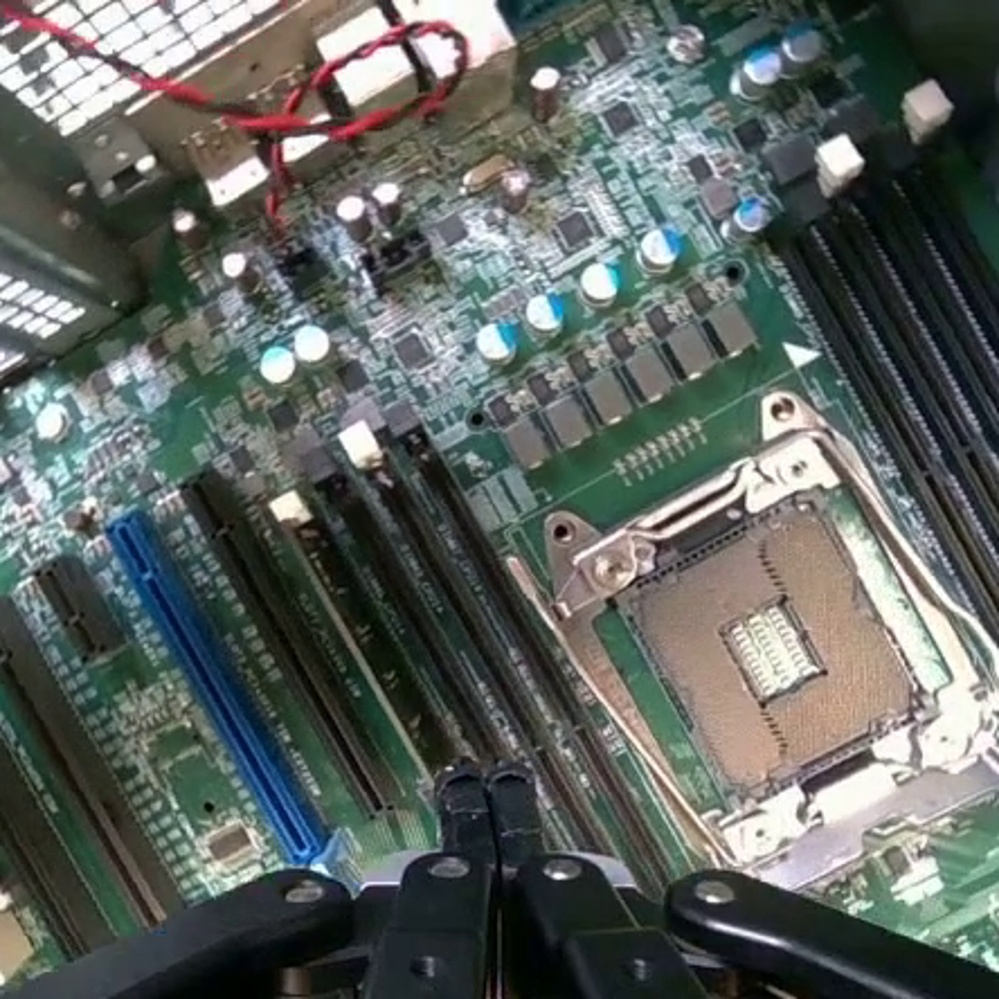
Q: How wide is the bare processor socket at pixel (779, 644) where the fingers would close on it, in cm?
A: about 7.7 centimeters
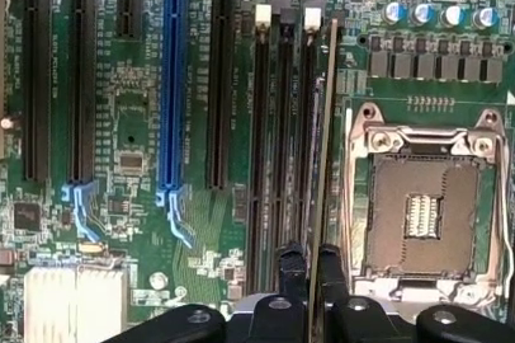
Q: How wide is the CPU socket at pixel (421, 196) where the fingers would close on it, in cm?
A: about 7.5 centimeters
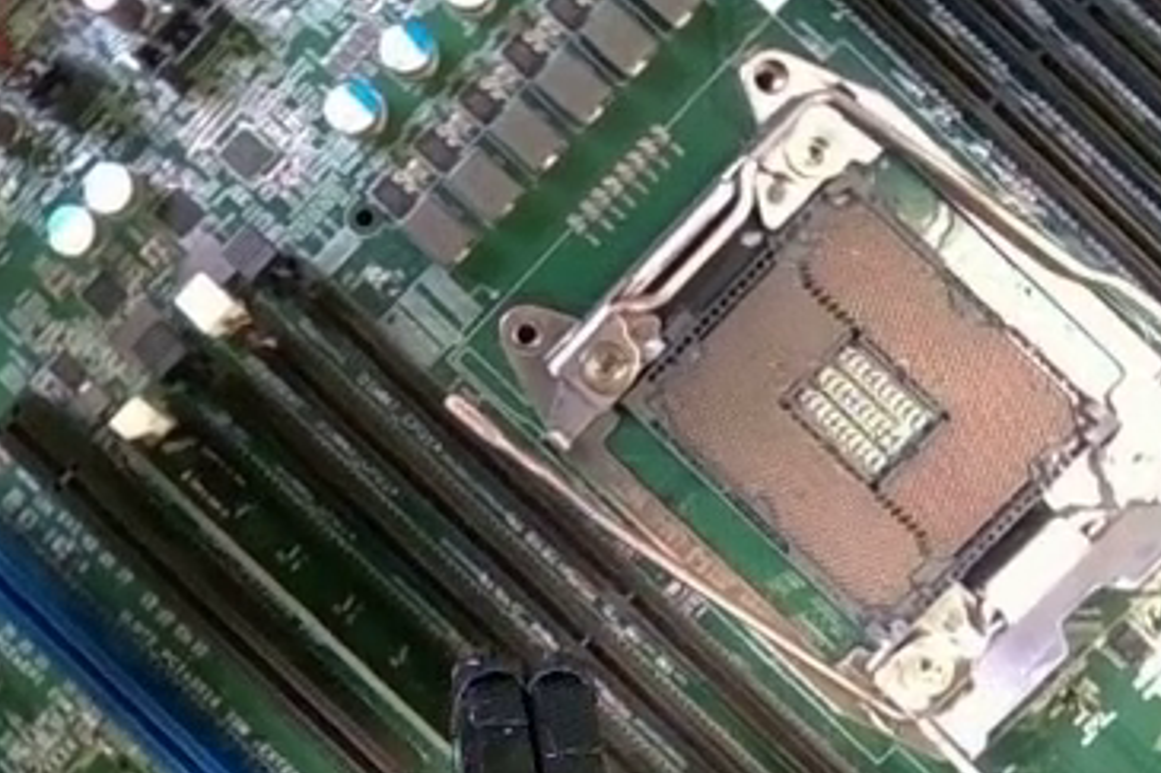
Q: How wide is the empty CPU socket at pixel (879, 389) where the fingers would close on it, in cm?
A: about 5.9 centimeters
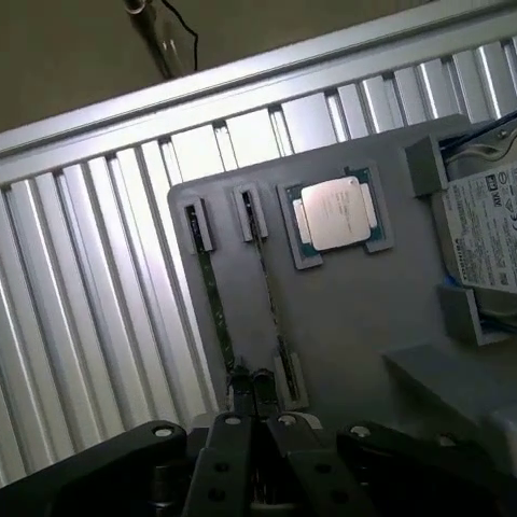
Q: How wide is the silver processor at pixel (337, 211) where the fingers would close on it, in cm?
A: about 4.8 centimeters
